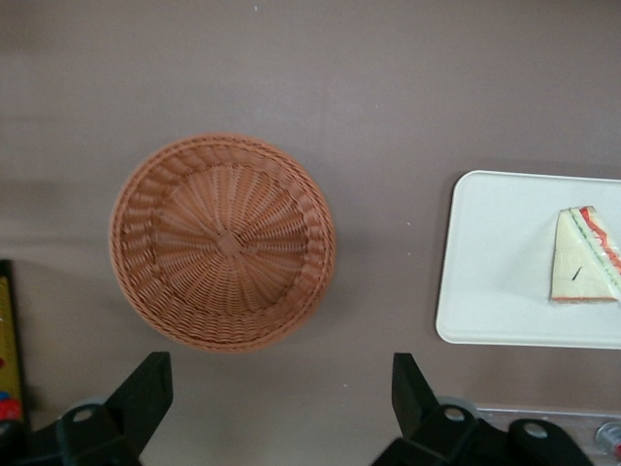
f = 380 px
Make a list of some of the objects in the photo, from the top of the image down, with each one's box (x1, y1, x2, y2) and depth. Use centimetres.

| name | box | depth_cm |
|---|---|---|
| brown wicker basket | [111, 134, 335, 352] | 53.7 |
| white rectangular tray | [437, 171, 621, 349] | 57.5 |
| sandwich | [550, 206, 621, 303] | 51.4 |

